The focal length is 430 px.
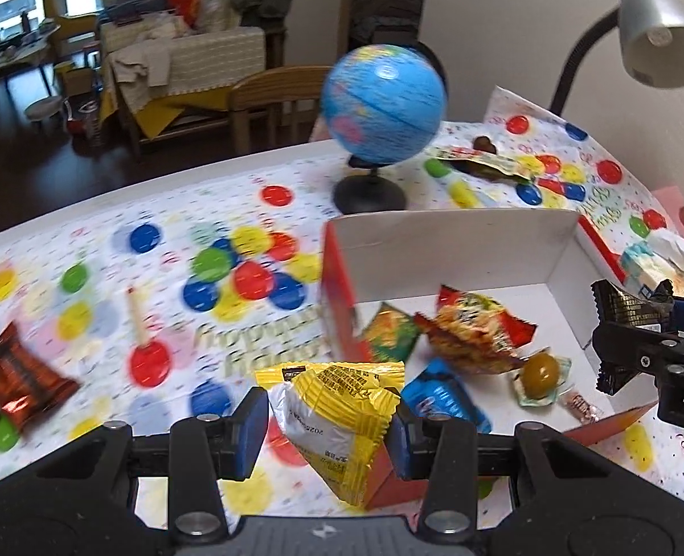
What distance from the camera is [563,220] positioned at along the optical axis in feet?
1.338

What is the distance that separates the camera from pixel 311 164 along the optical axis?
606 mm

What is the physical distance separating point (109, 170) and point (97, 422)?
1.942 metres

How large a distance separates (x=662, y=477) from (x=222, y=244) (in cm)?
54.8

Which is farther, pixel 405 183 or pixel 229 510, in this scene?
pixel 405 183

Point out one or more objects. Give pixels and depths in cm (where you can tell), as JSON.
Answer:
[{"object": "red-and-white box", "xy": [446, 249], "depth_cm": 40.4}, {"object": "black packet", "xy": [630, 309], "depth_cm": 16.6}, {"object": "dotted tablecloth", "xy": [213, 234], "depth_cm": 48.4}, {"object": "silver desk lamp", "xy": [664, 35]}, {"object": "blue globe", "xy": [385, 93], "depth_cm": 39.7}, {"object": "yellow snack packet", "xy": [332, 417], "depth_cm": 13.7}]

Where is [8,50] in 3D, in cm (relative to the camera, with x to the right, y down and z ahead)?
(-245.5, -175.5, 210.9)

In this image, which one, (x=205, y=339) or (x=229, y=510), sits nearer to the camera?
(x=229, y=510)

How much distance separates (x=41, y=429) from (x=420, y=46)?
548 mm

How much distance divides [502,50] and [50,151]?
238.5 cm

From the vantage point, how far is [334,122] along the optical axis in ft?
1.452

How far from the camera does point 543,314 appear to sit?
44.5 centimetres

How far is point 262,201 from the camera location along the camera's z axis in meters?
0.535

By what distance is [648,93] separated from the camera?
23.83 inches

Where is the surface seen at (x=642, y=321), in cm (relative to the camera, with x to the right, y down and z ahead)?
(14.3, 1.9, 16.5)

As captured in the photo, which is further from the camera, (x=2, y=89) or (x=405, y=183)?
(x=2, y=89)

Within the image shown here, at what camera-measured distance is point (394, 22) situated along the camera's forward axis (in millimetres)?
3067

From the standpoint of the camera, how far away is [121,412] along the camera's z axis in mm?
320
